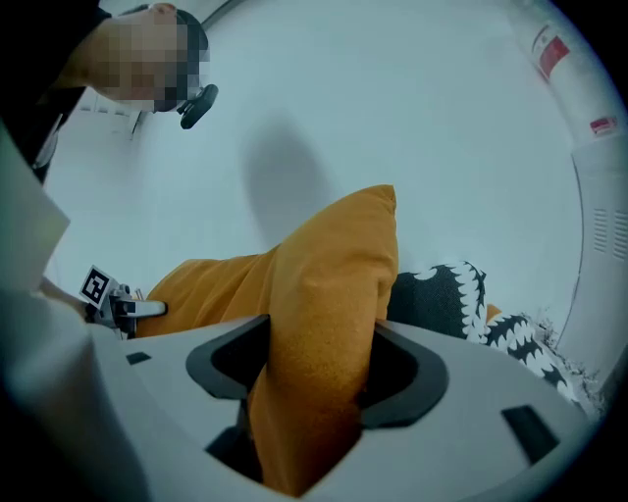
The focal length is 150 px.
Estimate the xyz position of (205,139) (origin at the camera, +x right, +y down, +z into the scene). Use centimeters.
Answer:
(-40.9, -39.8, 39.8)

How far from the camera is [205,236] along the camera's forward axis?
46.1cm

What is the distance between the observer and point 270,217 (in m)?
0.347

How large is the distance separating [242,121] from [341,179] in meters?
0.361

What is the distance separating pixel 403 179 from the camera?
235 millimetres

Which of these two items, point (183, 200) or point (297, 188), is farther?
point (183, 200)

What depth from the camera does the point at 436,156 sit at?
0.204m

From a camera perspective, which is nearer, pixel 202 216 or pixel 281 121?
pixel 281 121

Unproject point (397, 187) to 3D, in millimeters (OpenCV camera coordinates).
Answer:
(149, -110, 242)

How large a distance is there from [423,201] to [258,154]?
38.9 centimetres

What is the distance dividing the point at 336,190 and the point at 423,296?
249mm

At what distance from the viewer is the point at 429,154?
20.8cm

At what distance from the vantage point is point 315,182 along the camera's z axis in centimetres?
29.4

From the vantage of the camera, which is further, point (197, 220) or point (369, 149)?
point (197, 220)

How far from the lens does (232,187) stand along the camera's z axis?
1.240 ft

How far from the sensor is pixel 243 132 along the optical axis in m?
0.335

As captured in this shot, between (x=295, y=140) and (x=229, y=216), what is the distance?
11.03 inches

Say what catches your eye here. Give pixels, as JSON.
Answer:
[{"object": "red label", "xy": [551, 44]}]
